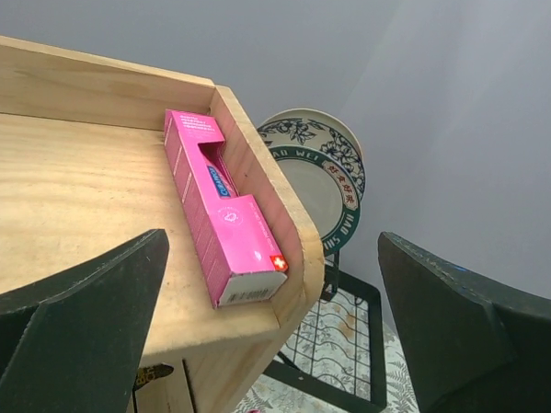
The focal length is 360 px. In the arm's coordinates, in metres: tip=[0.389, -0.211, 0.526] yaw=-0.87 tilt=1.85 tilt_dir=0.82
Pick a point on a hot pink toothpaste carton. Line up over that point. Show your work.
Hot pink toothpaste carton: at (244, 266)
Going straight down, the gripper lands at: (216, 342)
Error right in the image ≈ 0.001 m
Error up in the image ≈ 0.023 m
Image right, in the arm's axes = (cos(yaw), sin(yaw)) = (cos(-0.87), sin(-0.87)) = (0.645, -0.764)
Image up, in the arm's axes = (-sin(yaw), cos(yaw)) = (0.764, 0.645)
Move = error right × image right + error up × image up = 0.001 × (0.645, -0.764) + 0.023 × (0.764, 0.645) = (0.018, 0.014) m
Goal = tip + move = (0.389, -0.211) + (0.018, 0.014) = (0.407, -0.197) m
Length of the move = √(0.018² + 0.014²) = 0.023 m
Lined up already (within 0.02 m)? 0.023 ≥ 0.02, so no
